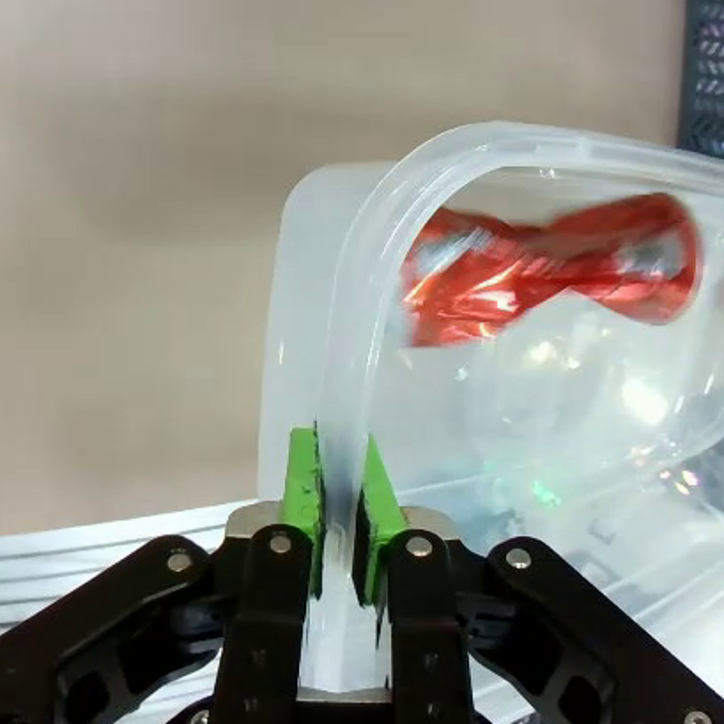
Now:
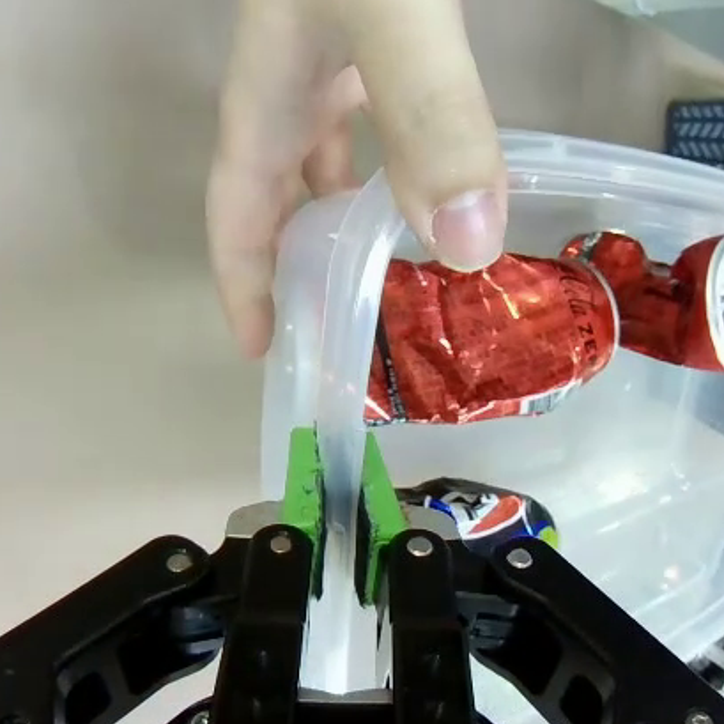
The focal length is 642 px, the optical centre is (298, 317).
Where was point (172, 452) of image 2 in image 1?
[204, 94]
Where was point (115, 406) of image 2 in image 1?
[145, 30]
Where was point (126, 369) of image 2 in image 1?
out of view
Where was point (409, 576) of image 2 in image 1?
on the gripper
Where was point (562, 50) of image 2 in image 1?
out of view
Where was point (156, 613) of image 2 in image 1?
on the gripper
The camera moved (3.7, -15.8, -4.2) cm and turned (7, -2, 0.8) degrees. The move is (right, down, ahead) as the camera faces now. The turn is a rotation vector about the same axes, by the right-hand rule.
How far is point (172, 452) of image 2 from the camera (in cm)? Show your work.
Same point in image 1: (204, 94)
Lens distortion: too large to triangulate
Depth by eye: about 37.8 cm
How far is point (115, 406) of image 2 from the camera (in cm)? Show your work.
Same point in image 1: (145, 30)
Lens distortion: too large to triangulate
Depth by eye: about 35.7 cm
